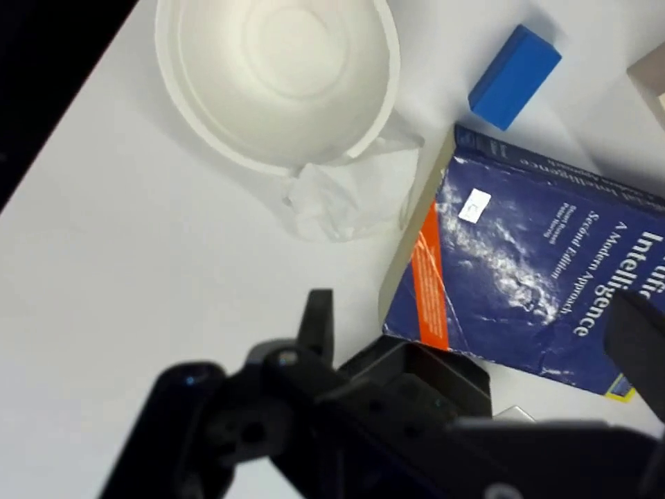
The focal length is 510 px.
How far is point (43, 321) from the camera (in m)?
0.518
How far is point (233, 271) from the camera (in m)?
0.467
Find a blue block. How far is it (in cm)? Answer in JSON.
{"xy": [524, 63], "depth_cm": 33.4}
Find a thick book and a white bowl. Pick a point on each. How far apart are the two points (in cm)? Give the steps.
Thick book: pixel (537, 236), depth ≈ 37.9 cm
White bowl: pixel (281, 66), depth ≈ 37.0 cm
Offset in the image plane ≈ 22.6 cm
Depth offset = 37.9 − 37.0 = 0.9 cm
Distance = √(offset in the image plane² + depth offset²) = √(22.6² + 0.9²) = 22.6 cm
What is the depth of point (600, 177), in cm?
39.5
